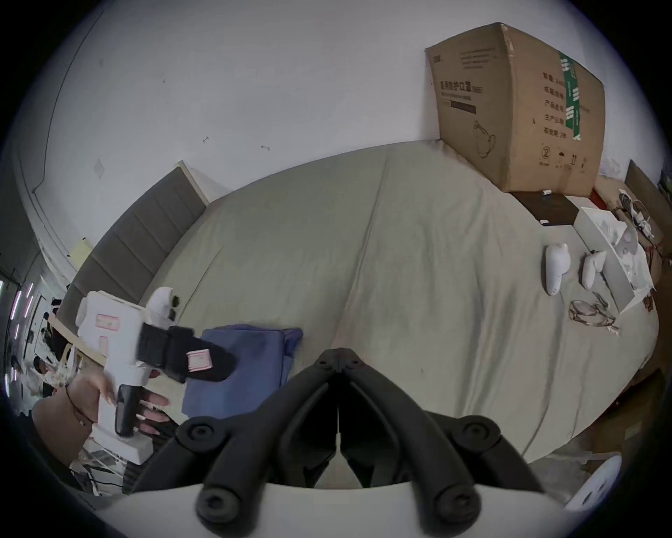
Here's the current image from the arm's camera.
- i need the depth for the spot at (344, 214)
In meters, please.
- 0.514 meters.
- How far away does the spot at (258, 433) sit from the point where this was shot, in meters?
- 0.044 meters.
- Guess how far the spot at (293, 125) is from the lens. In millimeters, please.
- 830 millimeters.
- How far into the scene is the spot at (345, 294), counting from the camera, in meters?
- 0.347 meters.
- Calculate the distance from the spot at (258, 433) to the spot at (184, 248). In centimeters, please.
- 102.8 centimeters.
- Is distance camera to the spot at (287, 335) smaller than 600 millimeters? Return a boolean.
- True
